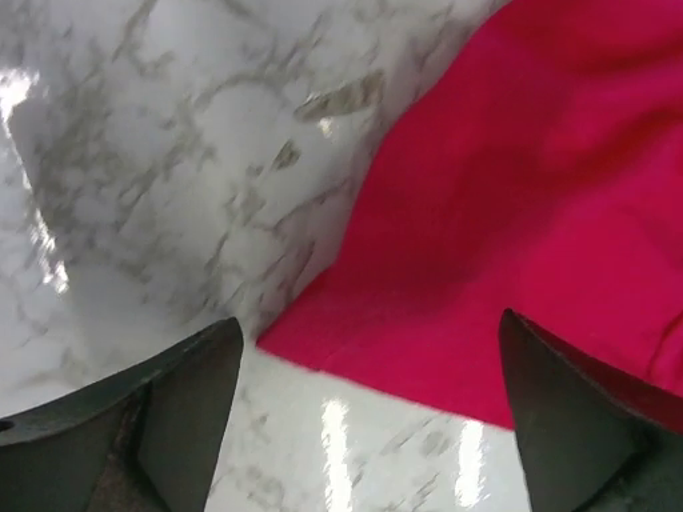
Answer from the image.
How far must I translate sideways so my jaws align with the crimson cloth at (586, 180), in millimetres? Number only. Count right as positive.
+70
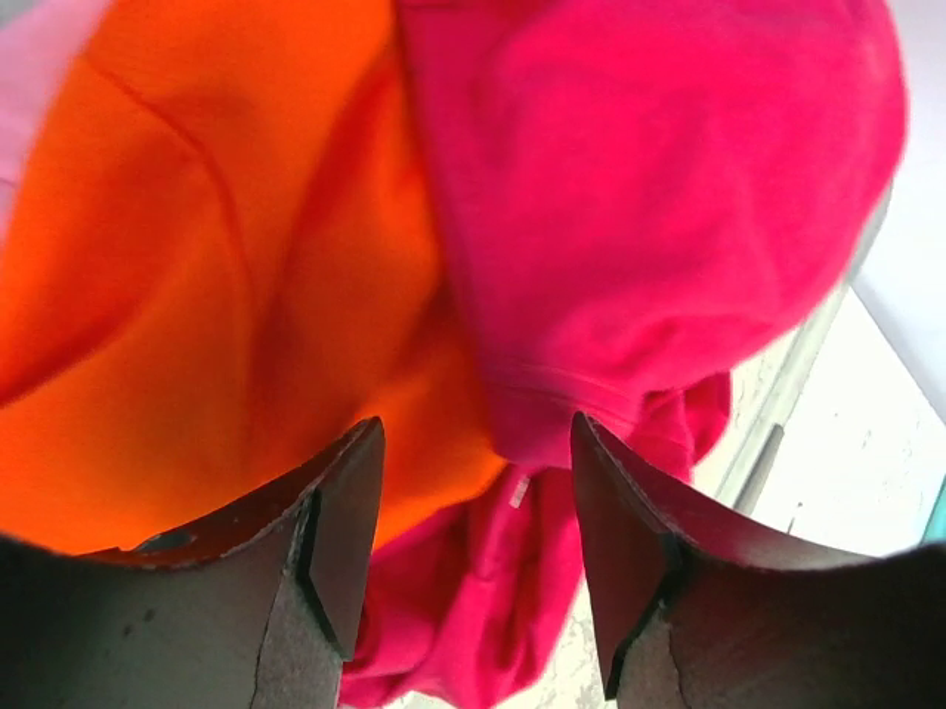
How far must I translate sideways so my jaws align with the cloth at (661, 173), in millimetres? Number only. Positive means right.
+48
